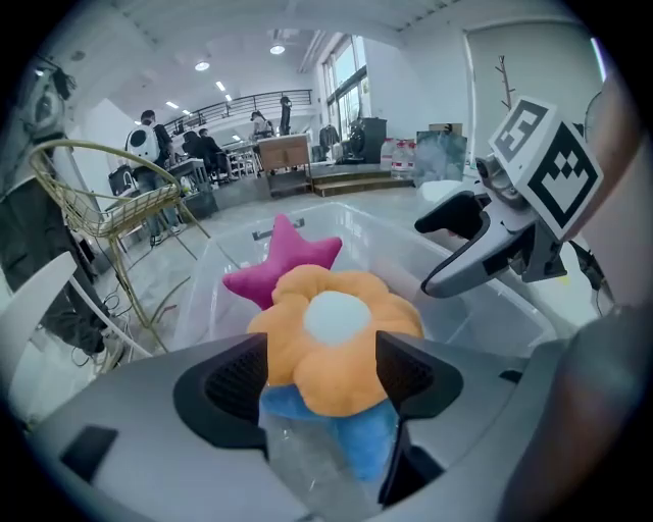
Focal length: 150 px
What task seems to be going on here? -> Plush toys seem to be getting moved into or out of a clear plastic bin with grippers.
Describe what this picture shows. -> A gripper's jaws are at an orange plush flower with blue leaves, near a pink plush star and a clear plastic bin, while a second gripper with black-and-white markers is at the right and people are in the large bright room behind.
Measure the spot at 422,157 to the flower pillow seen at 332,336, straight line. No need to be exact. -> Around 253 centimeters.
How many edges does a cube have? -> A cube has 12 edges.
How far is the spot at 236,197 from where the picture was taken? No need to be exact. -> It's 206 centimeters away.
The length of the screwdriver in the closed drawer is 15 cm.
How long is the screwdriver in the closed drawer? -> 15 cm
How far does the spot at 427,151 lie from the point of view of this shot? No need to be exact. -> The spot at 427,151 sits about 163 centimeters away.
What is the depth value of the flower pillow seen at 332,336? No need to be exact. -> Around 23 centimeters.
